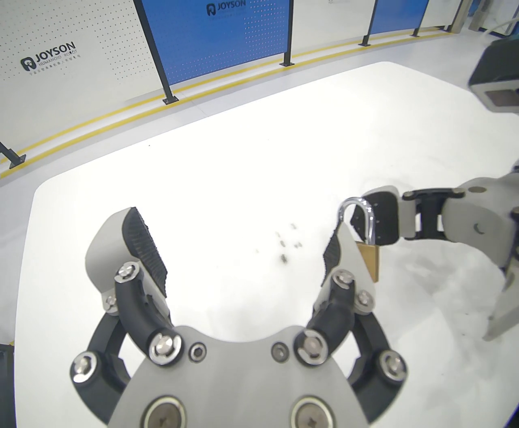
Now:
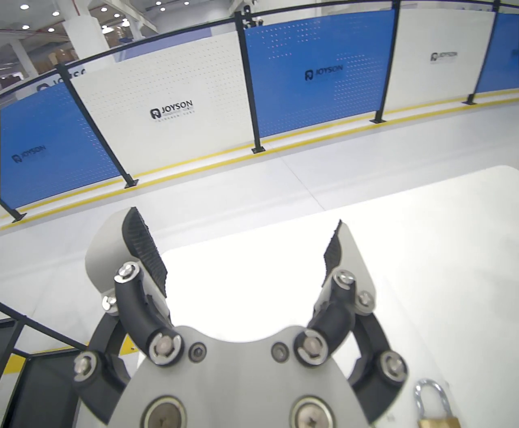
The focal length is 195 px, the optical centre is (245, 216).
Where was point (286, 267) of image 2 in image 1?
[189, 161]
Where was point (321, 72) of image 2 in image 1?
[224, 7]
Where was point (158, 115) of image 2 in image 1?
[32, 65]
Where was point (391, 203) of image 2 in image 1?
[289, 96]
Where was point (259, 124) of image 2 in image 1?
[165, 68]
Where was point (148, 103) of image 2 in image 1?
[16, 52]
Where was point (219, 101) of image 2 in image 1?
[109, 42]
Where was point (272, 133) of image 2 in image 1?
[182, 79]
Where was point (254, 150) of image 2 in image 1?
[165, 100]
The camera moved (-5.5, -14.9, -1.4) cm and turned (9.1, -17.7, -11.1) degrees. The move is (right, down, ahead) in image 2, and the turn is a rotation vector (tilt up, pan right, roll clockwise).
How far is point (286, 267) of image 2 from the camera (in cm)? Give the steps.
Same point in image 1: (189, 161)
Lens distortion: small
With the camera's turn undone = (189, 161) rotated by (-9.1, 17.7, 11.1) degrees = (259, 191)
Disparity in y = 191 - 267 = -76 px
Pixels from centre = 191 - 216 = -25 px
Depth = (focal length × move down - pixels from centre × move ahead) / disparity = (195 × (-14.9) - (-25) × (-1.4)) / (-76) = (-2905.5 - 35) / (-76) = -2940.5 / (-76) = 38.7 cm
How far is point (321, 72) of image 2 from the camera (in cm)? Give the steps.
Same point in image 1: (224, 7)
Lens distortion: too large to triangulate
Estimated depth ≈ 179.3 cm
